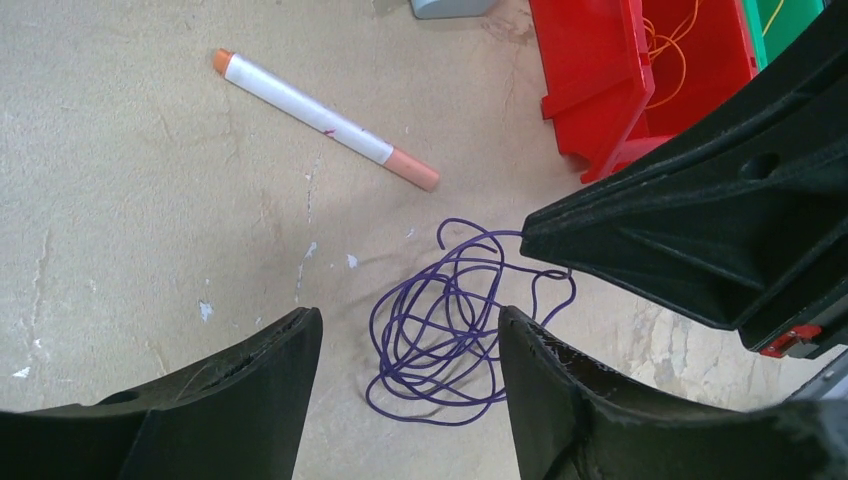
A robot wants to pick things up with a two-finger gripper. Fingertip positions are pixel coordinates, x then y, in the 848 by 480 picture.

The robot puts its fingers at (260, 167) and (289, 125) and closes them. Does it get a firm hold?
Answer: No

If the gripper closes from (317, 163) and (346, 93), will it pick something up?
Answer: Yes

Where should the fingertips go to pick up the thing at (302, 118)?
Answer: [[320, 156], [345, 102]]

